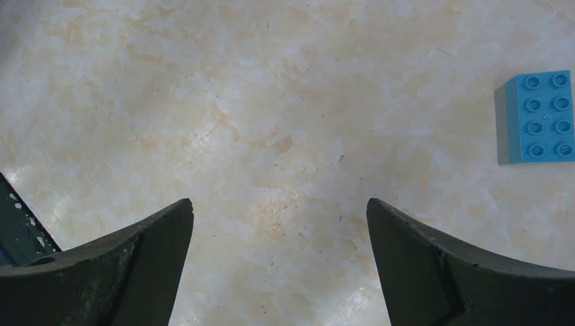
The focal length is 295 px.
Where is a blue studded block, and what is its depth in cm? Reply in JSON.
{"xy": [536, 117], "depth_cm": 20.4}
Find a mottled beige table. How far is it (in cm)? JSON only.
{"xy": [271, 122], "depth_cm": 29.5}
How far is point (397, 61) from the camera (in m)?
0.267
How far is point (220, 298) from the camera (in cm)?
29.9
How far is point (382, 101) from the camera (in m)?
0.269
